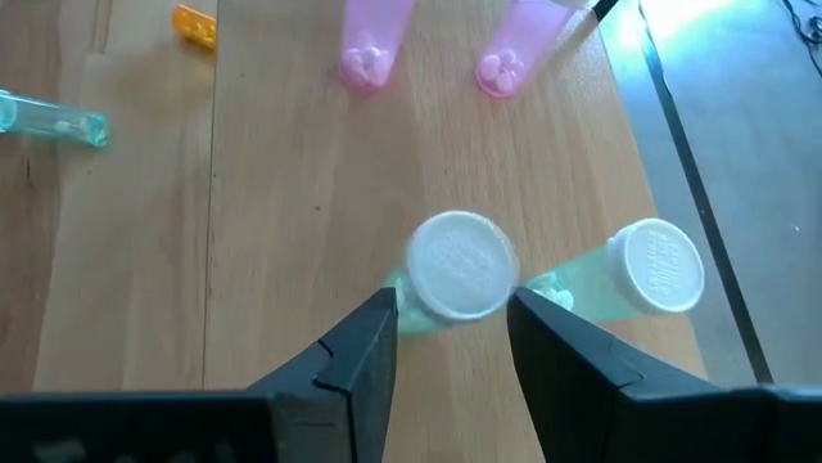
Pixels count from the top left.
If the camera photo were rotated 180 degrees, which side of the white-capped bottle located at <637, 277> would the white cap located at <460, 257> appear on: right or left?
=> right
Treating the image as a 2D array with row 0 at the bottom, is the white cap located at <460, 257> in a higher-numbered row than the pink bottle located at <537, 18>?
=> no
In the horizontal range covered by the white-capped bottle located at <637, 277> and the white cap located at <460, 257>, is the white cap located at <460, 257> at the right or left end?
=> left
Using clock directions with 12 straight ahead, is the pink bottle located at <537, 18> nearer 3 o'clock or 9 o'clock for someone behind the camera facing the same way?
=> 3 o'clock
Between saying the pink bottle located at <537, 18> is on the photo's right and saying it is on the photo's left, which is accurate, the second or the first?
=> the first
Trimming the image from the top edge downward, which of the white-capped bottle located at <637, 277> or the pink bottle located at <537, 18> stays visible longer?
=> the white-capped bottle
